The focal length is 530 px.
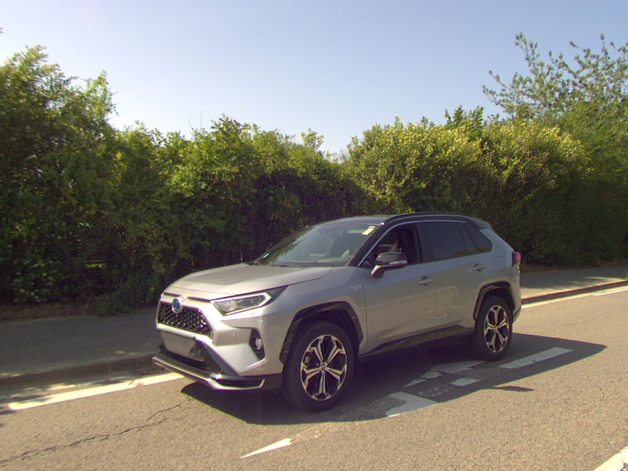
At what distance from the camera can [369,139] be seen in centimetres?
1443

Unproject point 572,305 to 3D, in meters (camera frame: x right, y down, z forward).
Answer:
(5.29, 1.37, 11.18)

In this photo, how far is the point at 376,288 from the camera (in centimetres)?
486

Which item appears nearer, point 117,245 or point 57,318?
point 57,318

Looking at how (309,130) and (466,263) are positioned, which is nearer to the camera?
(466,263)

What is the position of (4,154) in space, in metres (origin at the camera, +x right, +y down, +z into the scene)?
(-4.43, -1.12, 7.42)

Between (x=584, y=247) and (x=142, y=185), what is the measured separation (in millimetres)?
16406

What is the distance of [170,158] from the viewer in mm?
9992

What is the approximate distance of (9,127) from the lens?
24.1 ft

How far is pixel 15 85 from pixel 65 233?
7.97 feet

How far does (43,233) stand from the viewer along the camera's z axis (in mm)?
7929

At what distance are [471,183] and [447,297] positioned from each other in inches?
386

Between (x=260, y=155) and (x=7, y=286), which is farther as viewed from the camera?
(x=260, y=155)

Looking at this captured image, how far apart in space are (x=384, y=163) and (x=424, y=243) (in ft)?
24.1

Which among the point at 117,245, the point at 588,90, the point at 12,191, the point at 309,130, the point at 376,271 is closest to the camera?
the point at 376,271

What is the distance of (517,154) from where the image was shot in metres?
16.0

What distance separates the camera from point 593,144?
18.2m

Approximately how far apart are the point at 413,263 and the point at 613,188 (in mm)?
19114

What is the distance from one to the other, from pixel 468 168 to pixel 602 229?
8836mm

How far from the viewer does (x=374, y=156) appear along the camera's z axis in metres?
13.6

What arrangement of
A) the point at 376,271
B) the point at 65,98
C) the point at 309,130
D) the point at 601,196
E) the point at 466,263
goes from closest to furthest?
the point at 376,271 → the point at 466,263 → the point at 65,98 → the point at 309,130 → the point at 601,196

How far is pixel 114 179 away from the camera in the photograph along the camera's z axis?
9.41m

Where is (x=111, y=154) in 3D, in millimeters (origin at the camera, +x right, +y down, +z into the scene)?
(-3462, -1338, 8948)
